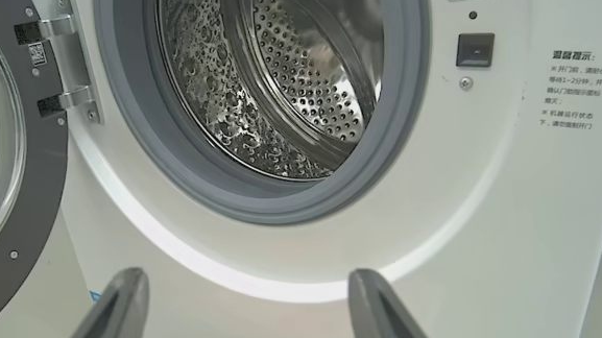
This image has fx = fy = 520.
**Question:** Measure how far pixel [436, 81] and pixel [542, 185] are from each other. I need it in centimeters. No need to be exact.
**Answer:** ~10 cm

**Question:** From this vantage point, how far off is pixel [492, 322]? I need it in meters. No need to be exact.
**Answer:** ~0.42 m

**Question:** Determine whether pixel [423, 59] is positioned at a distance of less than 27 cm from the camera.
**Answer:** No

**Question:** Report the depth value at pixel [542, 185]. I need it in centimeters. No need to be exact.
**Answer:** ~37 cm

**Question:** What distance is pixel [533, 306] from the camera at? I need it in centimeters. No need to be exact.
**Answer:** ~40 cm

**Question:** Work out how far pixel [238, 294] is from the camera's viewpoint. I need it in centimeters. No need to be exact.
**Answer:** ~54 cm

